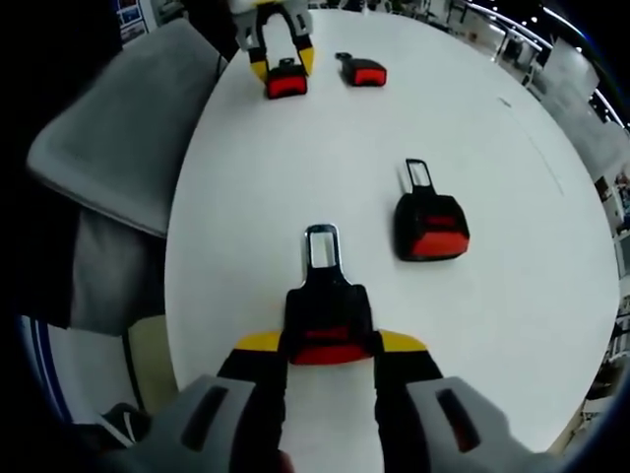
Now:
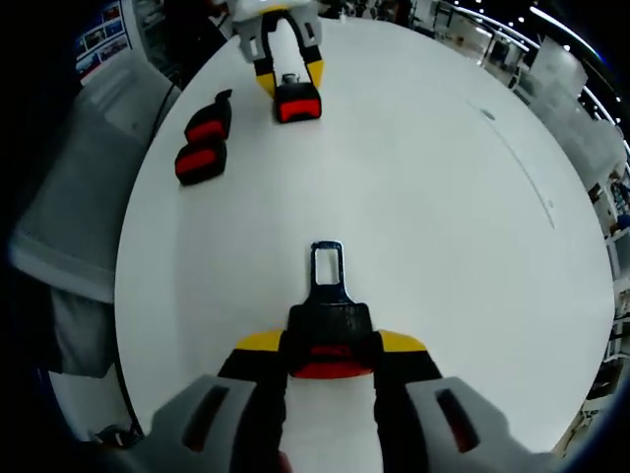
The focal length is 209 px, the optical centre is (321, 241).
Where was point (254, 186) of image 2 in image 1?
[341, 124]
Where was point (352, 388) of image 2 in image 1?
[445, 281]
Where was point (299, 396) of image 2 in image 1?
[404, 291]
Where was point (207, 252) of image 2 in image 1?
[305, 167]
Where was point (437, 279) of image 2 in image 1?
[486, 203]
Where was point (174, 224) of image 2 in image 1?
[261, 148]
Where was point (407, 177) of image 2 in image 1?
[454, 135]
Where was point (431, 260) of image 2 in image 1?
[480, 190]
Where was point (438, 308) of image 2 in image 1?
[491, 224]
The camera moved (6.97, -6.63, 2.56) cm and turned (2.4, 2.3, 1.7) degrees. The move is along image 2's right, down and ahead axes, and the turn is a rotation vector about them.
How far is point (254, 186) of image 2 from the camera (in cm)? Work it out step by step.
Same point in image 1: (341, 124)
Lens distortion: too large to triangulate
Depth ≈ 17.5 cm
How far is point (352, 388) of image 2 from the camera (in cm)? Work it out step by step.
Same point in image 1: (445, 281)
Lens distortion: too large to triangulate
Depth ≈ 11.5 cm
